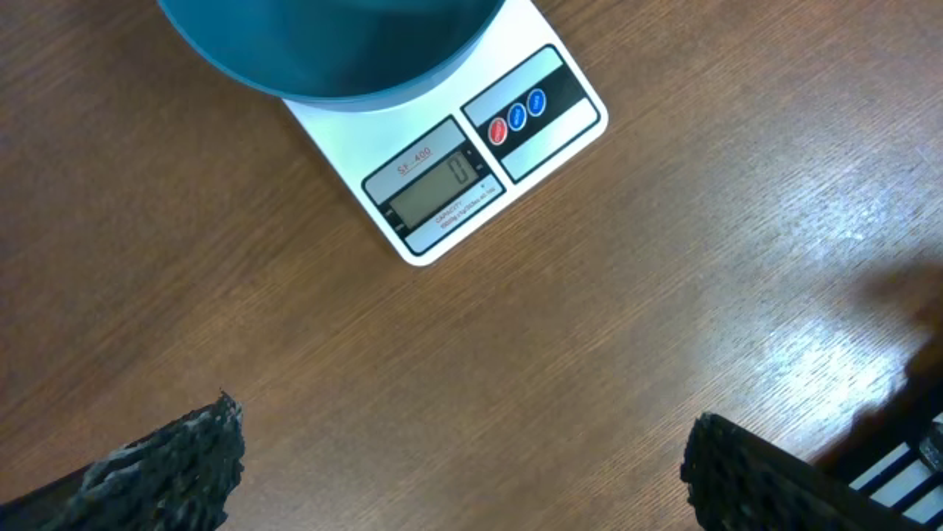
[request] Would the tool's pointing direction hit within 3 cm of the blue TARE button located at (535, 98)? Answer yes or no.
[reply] No.
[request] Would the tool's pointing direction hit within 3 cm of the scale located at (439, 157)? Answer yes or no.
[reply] Yes.
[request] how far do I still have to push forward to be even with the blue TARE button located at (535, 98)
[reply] 23.0 cm.
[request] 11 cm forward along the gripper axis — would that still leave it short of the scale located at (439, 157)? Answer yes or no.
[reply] Yes.
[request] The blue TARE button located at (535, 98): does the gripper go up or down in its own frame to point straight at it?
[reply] Up.
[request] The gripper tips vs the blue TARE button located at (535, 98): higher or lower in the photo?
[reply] Lower.
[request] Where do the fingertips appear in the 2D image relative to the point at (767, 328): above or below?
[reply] Below.
